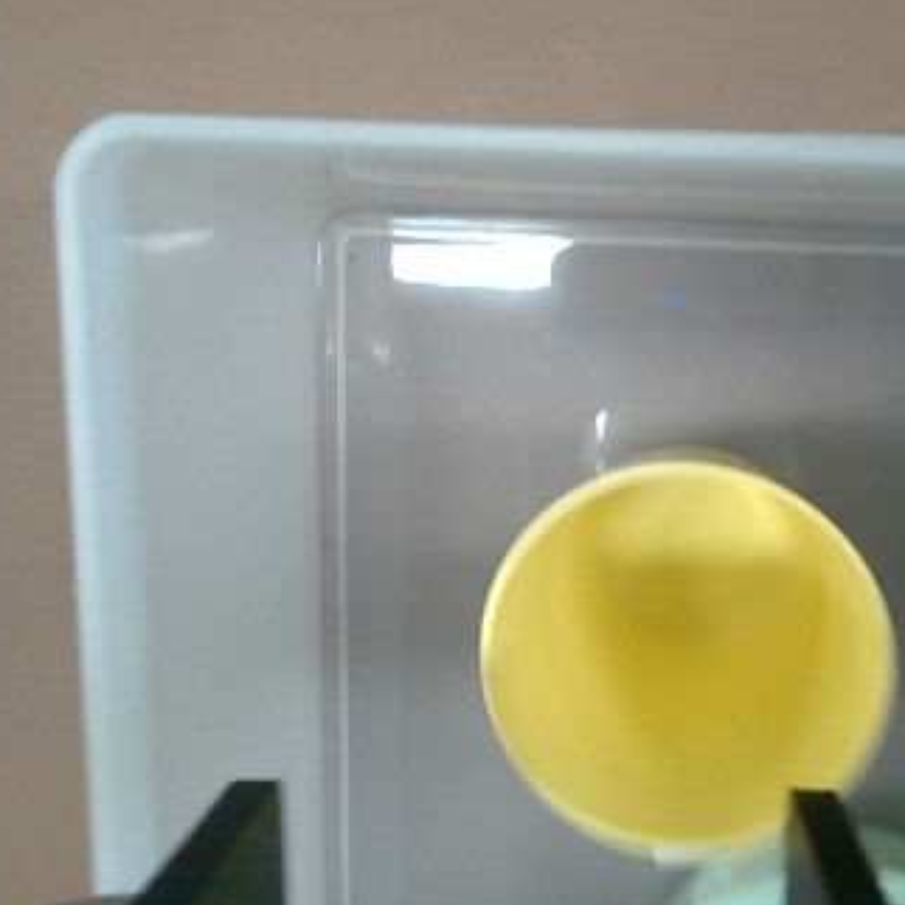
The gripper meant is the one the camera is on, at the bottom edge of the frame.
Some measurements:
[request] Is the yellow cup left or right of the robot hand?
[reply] right
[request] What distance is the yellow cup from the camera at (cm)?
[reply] about 28.7 centimetres
